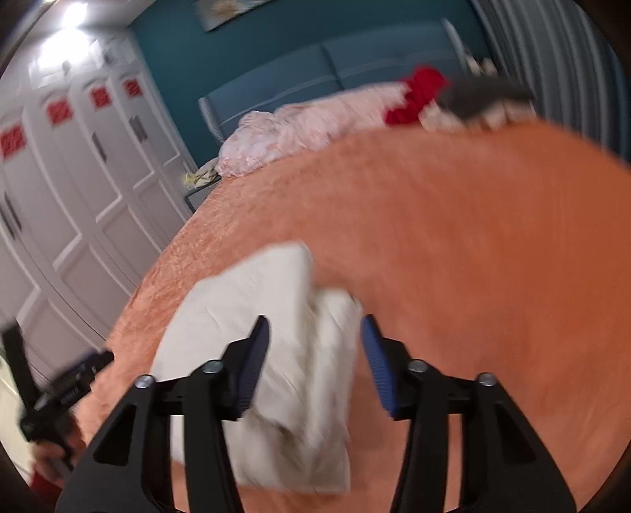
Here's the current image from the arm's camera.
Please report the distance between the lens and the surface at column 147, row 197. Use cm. 134 centimeters.
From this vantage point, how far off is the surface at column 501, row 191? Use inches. 14 inches.
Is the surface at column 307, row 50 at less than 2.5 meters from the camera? Yes.
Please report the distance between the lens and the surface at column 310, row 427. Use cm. 15 centimeters.
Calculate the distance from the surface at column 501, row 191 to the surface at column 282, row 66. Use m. 1.54 meters.
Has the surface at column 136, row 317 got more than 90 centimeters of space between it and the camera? No.
